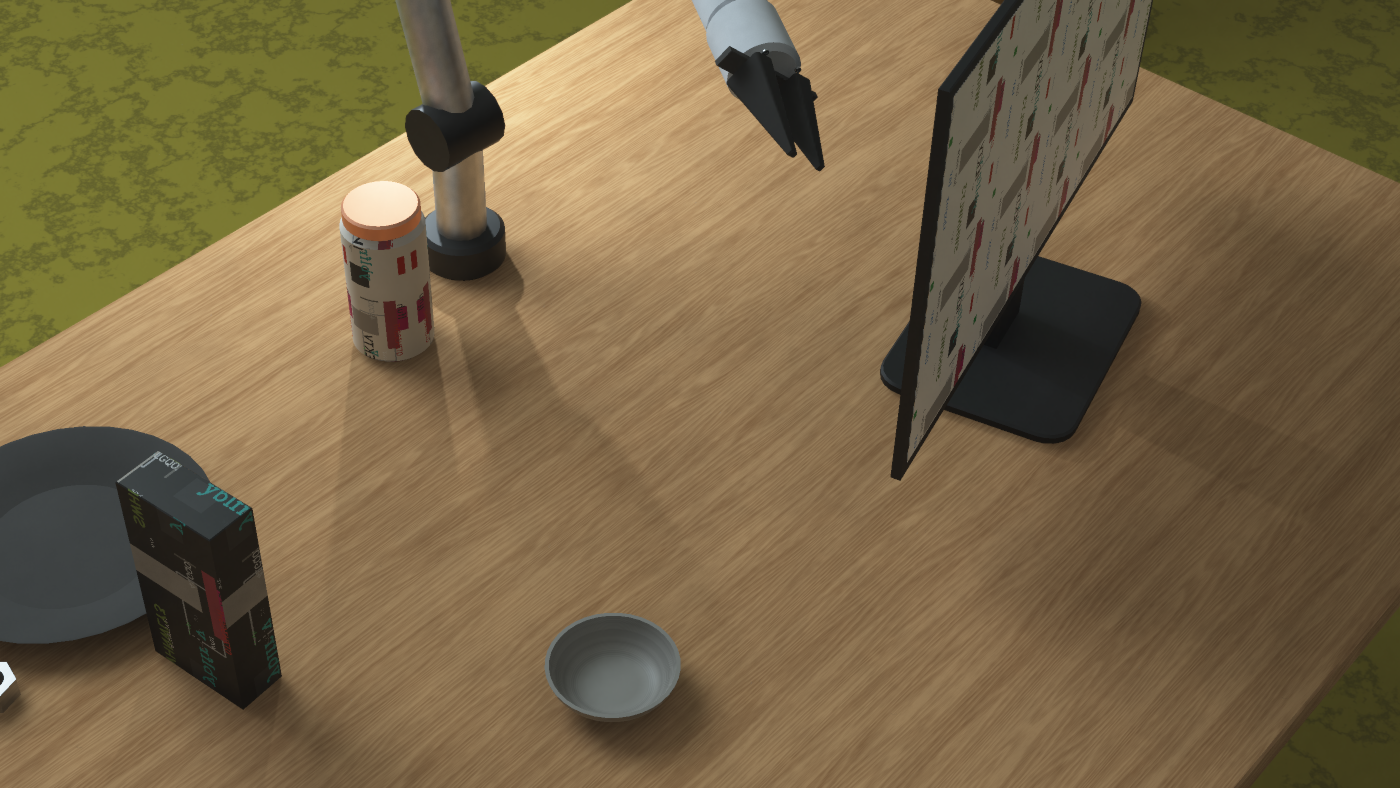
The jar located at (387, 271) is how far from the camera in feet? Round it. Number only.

5

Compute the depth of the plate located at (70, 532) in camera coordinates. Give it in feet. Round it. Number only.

5

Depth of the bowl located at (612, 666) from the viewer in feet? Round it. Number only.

5

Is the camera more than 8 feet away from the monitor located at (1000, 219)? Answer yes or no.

no

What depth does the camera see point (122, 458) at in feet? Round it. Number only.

5

